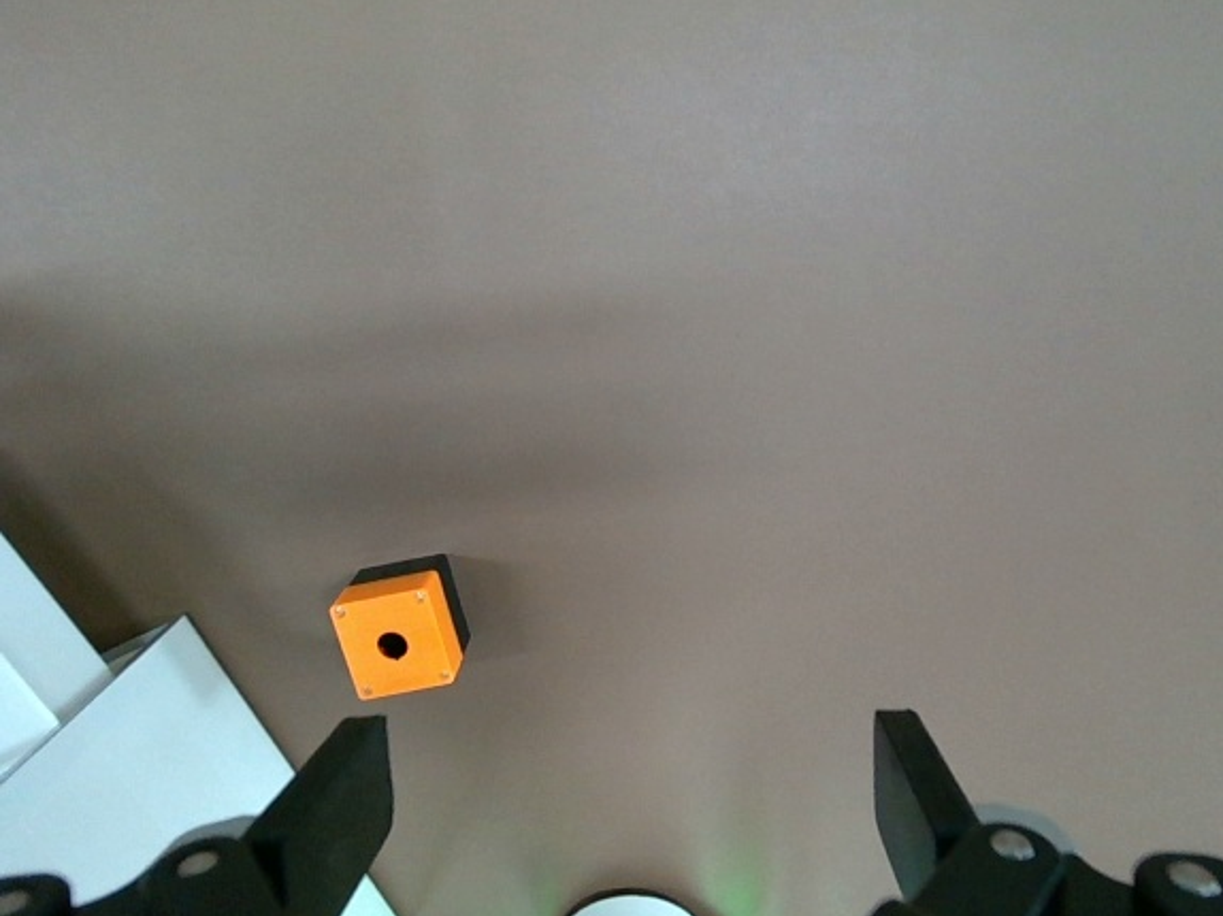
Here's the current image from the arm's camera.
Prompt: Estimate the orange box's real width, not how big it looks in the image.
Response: about 8.7 centimetres

